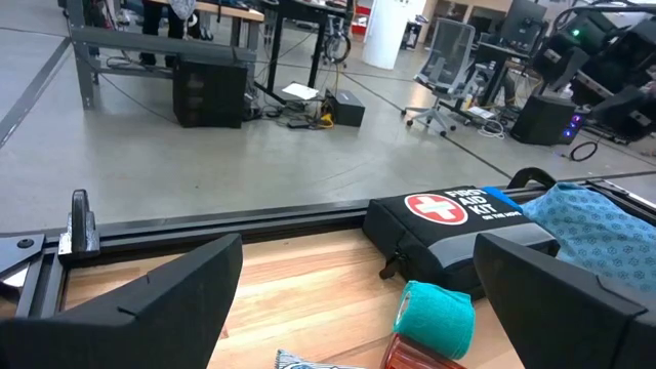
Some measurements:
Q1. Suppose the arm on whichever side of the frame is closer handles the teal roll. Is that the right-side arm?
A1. yes

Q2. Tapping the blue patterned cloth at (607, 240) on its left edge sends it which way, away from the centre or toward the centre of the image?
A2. away from the centre

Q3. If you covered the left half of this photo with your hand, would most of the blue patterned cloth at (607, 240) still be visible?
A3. yes

